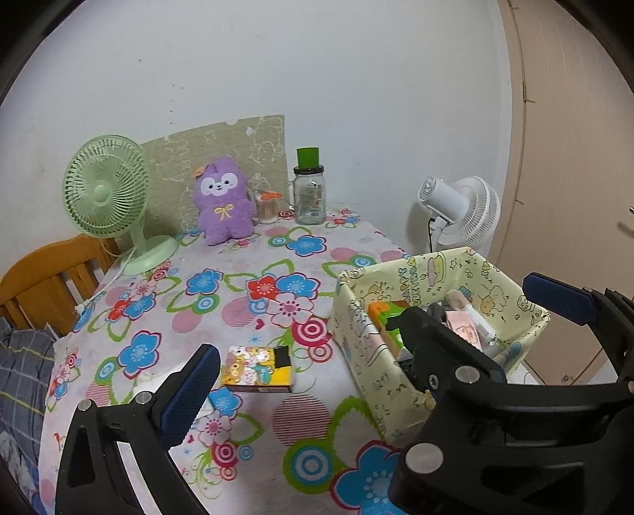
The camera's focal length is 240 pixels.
the spot at (338,401) depth beyond the spot at (366,374): 34 millimetres
z offset the spot at (217,143) from the spot at (128,280): 102 millimetres
estimated 3D distance, the spot at (315,361) to the spot at (128,280): 467 millimetres
deeper object, the spot at (193,197) vs the spot at (379,348): the spot at (193,197)
depth reading for the spot at (315,361): 274 millimetres
distance between the spot at (193,197) and the spot at (366,374): 565 millimetres
